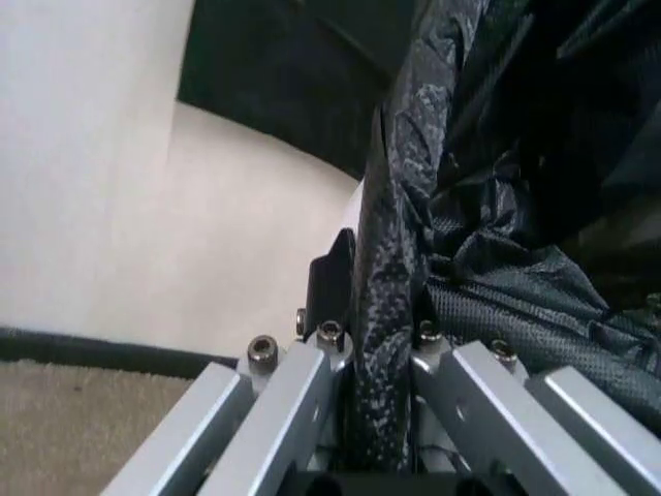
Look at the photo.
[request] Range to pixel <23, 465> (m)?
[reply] 0.444 m
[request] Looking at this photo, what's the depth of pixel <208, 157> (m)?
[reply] 0.422 m
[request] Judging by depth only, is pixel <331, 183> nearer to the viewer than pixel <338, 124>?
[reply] Nope
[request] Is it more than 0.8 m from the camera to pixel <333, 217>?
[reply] Nope
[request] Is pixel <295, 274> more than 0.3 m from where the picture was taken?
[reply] Yep
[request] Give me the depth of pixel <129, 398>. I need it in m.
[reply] 0.559 m
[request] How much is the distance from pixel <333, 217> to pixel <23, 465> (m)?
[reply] 0.491 m
